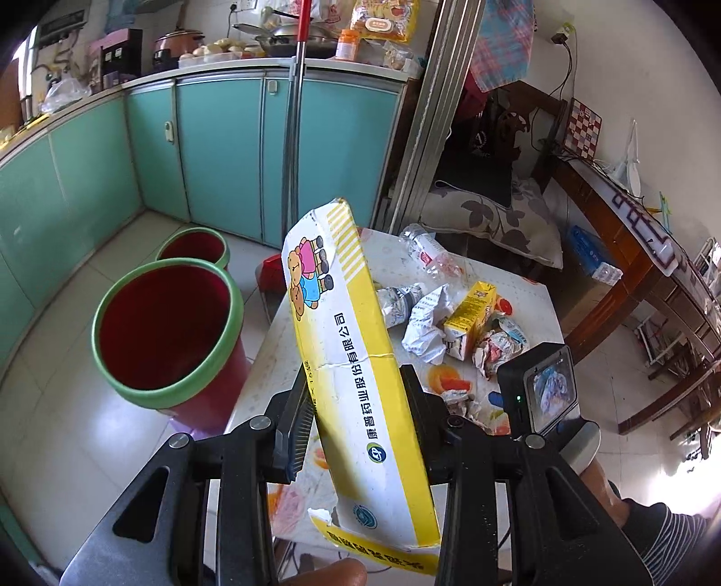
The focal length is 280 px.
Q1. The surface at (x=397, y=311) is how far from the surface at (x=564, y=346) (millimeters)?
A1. Around 223 mm.

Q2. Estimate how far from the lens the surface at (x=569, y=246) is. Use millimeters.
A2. Looks like 1008 mm.

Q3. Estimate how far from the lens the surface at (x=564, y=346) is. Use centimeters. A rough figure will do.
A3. Its depth is about 19 cm.

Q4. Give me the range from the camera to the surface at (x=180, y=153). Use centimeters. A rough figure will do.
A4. It's roughly 87 cm from the lens.

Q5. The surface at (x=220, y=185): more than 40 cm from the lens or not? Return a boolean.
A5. True

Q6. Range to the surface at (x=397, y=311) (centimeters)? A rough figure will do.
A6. The camera is 37 cm from the surface at (x=397, y=311).

